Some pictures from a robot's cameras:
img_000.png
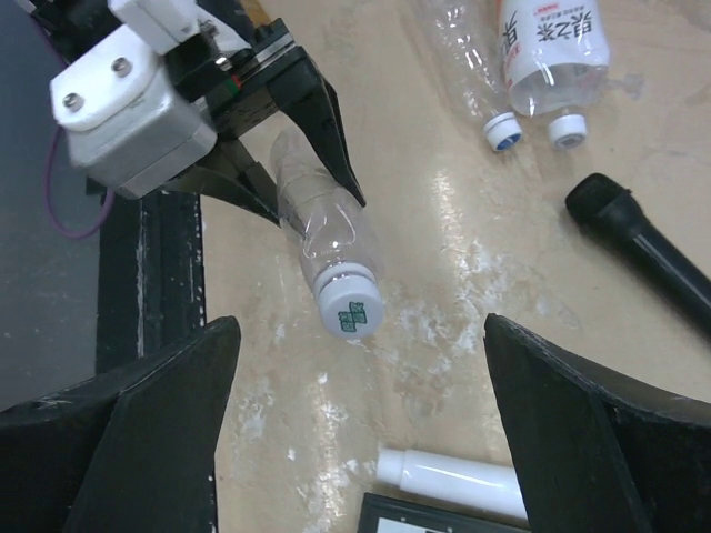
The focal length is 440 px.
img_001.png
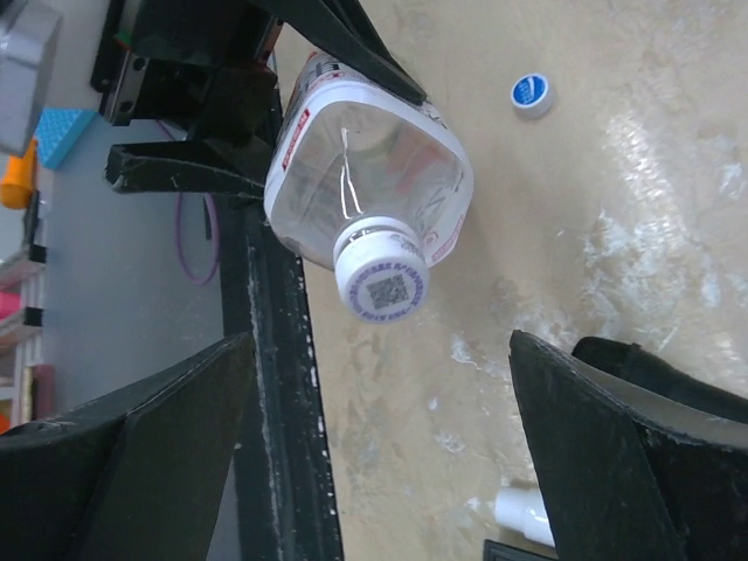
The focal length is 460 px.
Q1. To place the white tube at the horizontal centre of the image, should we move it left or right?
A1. Left

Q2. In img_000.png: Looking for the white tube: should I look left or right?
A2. Right

